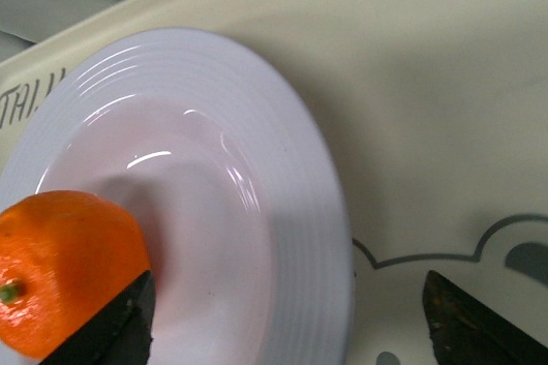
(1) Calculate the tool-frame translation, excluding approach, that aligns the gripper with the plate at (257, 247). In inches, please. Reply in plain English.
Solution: The in-plane displacement from the gripper axis to the plate at (257, 247) amounts to 0.1 in to the left and 2.0 in down.
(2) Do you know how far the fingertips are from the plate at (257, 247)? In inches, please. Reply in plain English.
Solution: The gap from the gripper tips to the plate at (257, 247) is around 3.6 in.
